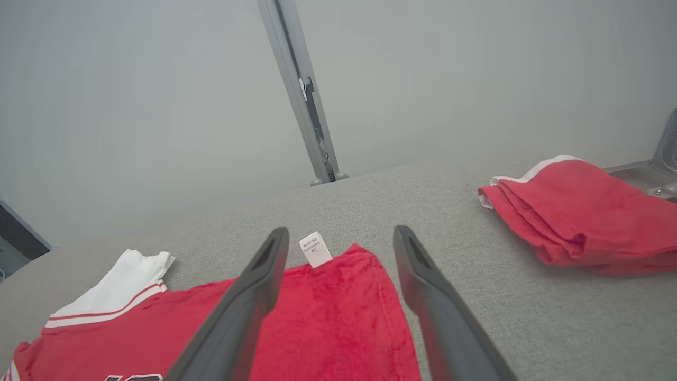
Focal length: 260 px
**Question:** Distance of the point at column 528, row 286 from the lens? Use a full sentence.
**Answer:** The distance between the lens and the point at column 528, row 286 is 21.4 centimeters.

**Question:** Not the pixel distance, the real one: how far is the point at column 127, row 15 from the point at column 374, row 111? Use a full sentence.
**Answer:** The straight-line distance between the point at column 127, row 15 and the point at column 374, row 111 is 59.2 centimeters.

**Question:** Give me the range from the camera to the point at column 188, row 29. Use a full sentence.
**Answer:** Judging by eye, the point at column 188, row 29 is 56.2 centimeters from the camera.

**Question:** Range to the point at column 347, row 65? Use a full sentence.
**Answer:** The camera sees the point at column 347, row 65 at a depth of 60.8 centimeters.

